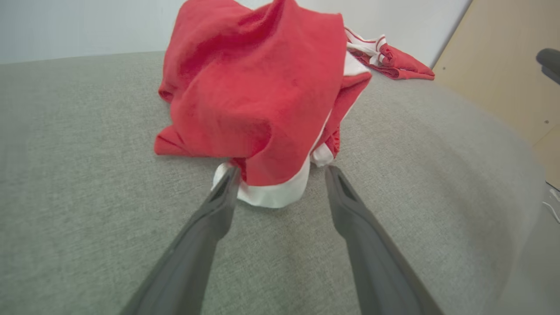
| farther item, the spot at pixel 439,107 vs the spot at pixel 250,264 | the spot at pixel 439,107 |
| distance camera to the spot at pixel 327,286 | 4.9 inches |
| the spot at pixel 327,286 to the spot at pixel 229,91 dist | 4.9 inches |
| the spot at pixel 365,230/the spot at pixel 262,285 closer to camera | the spot at pixel 365,230 |
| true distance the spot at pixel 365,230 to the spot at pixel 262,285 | 2.9 inches |
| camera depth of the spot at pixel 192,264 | 2.5 inches |
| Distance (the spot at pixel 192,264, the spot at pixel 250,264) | 2.5 inches |
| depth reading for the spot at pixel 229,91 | 4.4 inches |
